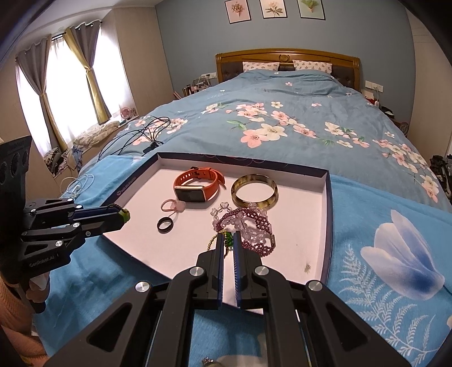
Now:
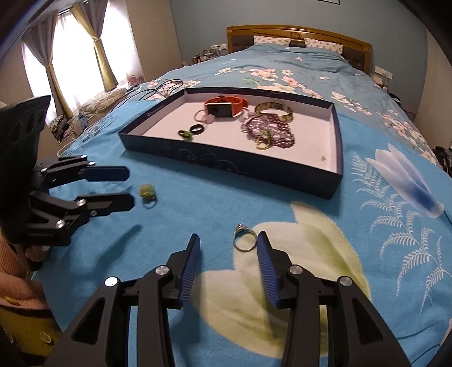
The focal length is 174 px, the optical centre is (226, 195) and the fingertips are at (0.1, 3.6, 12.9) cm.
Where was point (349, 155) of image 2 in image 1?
[342, 250]
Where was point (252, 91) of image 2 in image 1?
[230, 160]
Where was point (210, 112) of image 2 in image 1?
[180, 197]
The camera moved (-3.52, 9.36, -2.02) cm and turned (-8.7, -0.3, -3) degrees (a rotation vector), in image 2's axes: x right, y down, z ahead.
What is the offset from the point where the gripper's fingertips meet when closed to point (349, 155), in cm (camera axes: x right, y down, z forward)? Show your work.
Same point in image 1: (342, 250)
Lens distortion: too large to triangulate
Depth ≈ 17.6 cm
Right of the camera ≈ 15.6 cm
Down from the camera ≈ -5.2 cm
Offset = (right, down, depth) - fingertips = (15.6, -5.2, 17.6) - (0.1, 3.6, 12.9) = (15.5, -8.8, 4.7) cm
Between the fingers? no
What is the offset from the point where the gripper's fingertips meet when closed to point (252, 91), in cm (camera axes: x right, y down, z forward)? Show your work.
Same point in image 1: (230, 160)
Lens distortion: too large to triangulate
Depth ≈ 26.8 cm
Right of the camera ≈ 4.5 cm
Down from the camera ≈ -18.5 cm
Offset = (right, down, depth) - fingertips = (4.5, -18.5, 26.8) - (0.1, 3.6, 12.9) = (4.4, -22.1, 13.9) cm
Between the fingers? no
